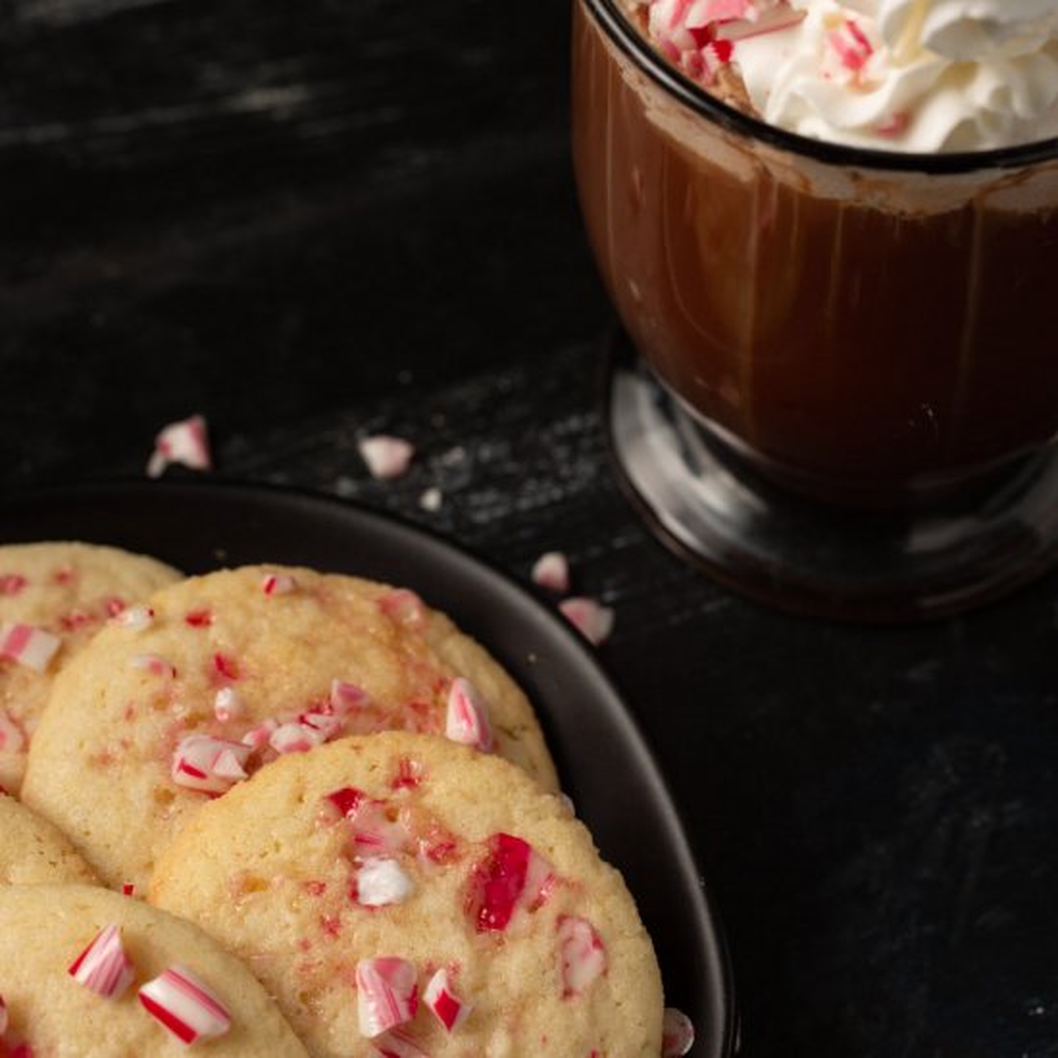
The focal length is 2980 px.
[request] Camera distance of the crushed candy cane piece seen at 506,883?
[reply] 402 millimeters.
[request] Let me know the depth of the candy cane sugar cookie seen at 251,699.
[reply] 421 millimeters.
[request] For this image, determine the depth of the surface at 816,449.
[reply] 438 millimeters.
[request] Tell me whether the surface at 41,599 is closer to the camera than the surface at 79,156.
[reply] Yes.
[request] Looking at this photo, what's the depth of the surface at 377,116?
[reply] 535 millimeters.
[request] In three-dimensional space, how far apart are the surface at 377,116 and the crushed candy cane piece seen at 506,883?
[reply] 182 millimeters.
